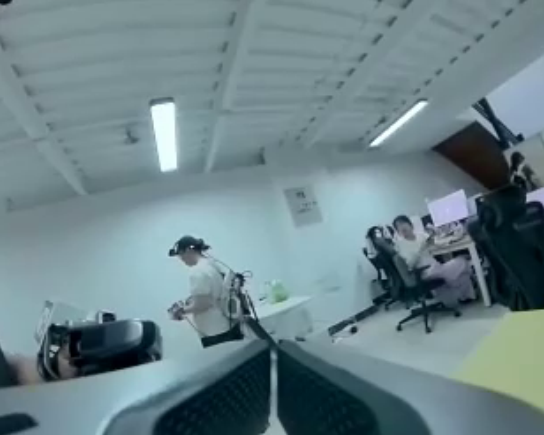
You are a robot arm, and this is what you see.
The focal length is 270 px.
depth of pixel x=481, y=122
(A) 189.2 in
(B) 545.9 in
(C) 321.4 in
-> (A)
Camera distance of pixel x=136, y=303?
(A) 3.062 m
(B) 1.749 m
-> (A)
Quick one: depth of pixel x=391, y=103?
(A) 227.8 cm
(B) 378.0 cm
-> (B)
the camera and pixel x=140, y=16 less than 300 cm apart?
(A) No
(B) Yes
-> (B)
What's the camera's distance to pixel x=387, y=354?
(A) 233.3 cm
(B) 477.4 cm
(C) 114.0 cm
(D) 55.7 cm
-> (A)
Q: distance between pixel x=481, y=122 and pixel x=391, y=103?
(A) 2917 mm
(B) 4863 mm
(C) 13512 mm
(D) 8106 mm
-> (A)
